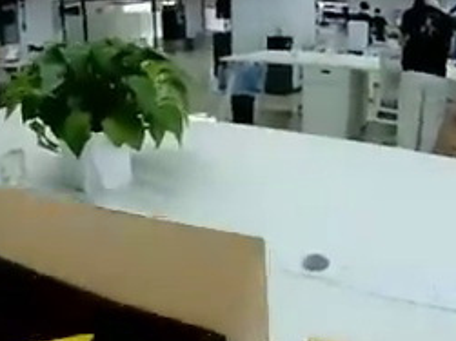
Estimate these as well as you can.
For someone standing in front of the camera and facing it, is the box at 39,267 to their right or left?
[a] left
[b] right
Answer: b
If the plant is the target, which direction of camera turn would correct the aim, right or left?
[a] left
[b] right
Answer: a
